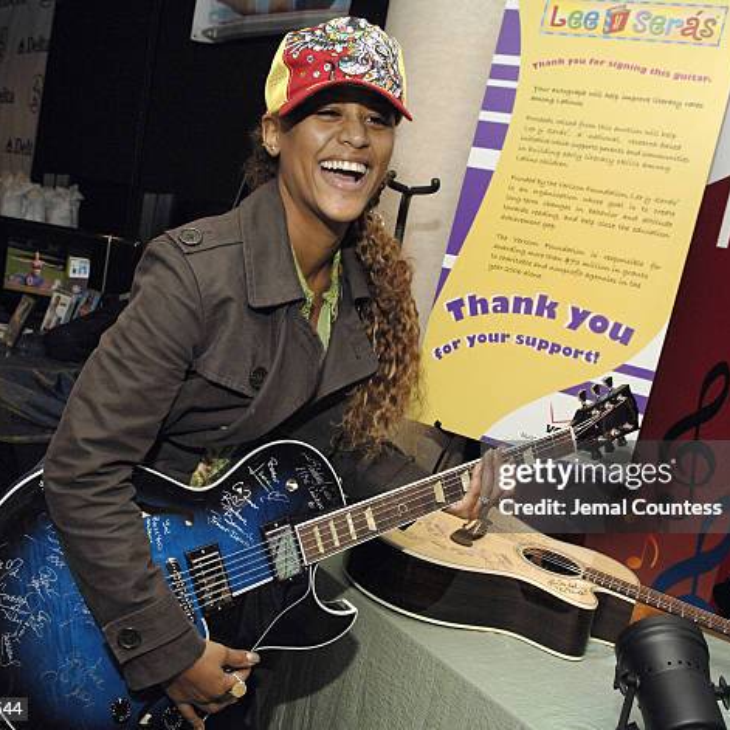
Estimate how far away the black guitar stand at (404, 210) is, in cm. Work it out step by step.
Edges: (396, 172), (396, 239)
Real size ≈ 20.0 cm
Apparent size = 239 - 172 = 67 px
Focal length ≈ 830 px
Distance from the camera = focal length × real size / apparent size = 830 × 20.0 / 67 = 247.8 cm
